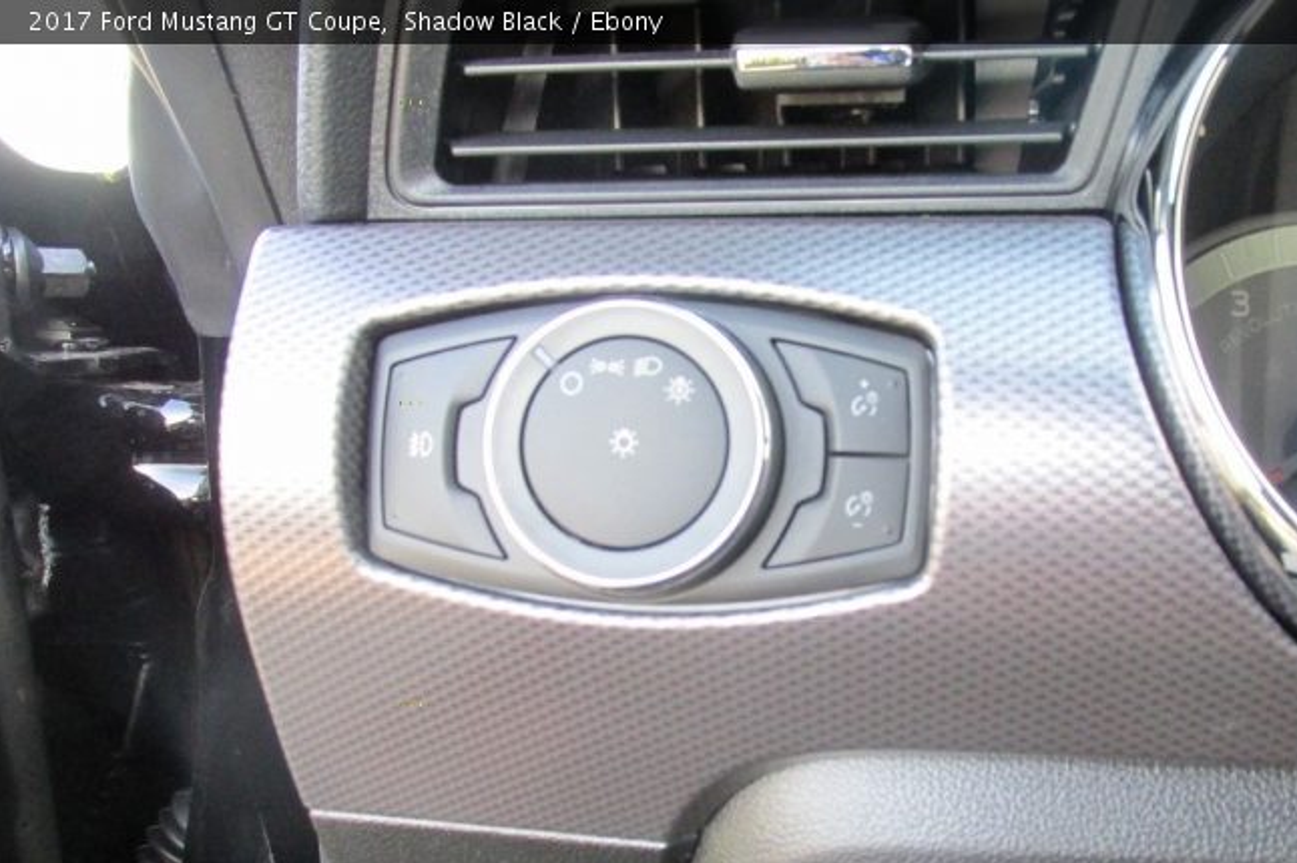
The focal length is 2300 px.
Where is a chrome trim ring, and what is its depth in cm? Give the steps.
Pixel: (723, 498)
Opposite edges: (488, 492), (767, 402)
Size in pixels = √((767 − 488)² + (492 − 402)²) = 293 px
Actual size ≈ 4.8 cm
Distance from the camera = focal length × actual size ÷ size in pixels = 2300 × 4.8 ÷ 293 = 37.7 cm
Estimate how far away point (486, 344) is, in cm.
38.4
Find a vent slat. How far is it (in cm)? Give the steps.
Pixel: (727, 61)
Opposite edges: (462, 67), (1095, 49)
Size in pixels = √((1095 − 462)² + (67 − 49)²) = 633 px
Actual size ≈ 10.4 cm
Distance from the camera = focal length × actual size ÷ size in pixels = 2300 × 10.4 ÷ 633 = 37.8 cm
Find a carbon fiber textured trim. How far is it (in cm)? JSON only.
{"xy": [713, 699], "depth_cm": 39.3}
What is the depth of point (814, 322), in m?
0.378
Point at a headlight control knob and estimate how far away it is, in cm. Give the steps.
Pixel: (629, 444)
Opposite edges: (500, 518), (755, 372)
Size in pixels = √((755 − 500)² + (518 − 372)²) = 294 px
Actual size ≈ 4.8 cm
Distance from the camera = focal length × actual size ÷ size in pixels = 2300 × 4.8 ÷ 294 = 37.6 cm
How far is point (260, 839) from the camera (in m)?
0.558
